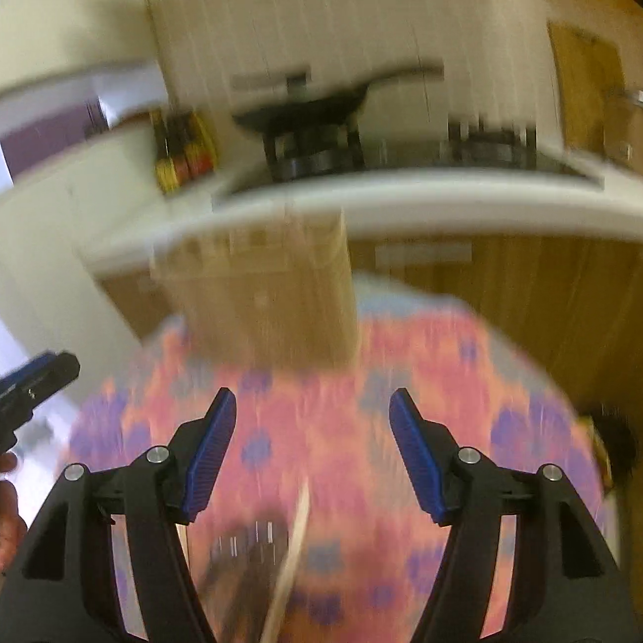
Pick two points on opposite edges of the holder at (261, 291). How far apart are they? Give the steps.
Actual size ≈ 15.8 cm
Opposite edges: (244, 223), (264, 370)
Apparent size = √((264 − 244)² + (370 − 223)²) = 148 px
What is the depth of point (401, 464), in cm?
22.6
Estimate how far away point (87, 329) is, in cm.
56.7
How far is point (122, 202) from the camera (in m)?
0.655
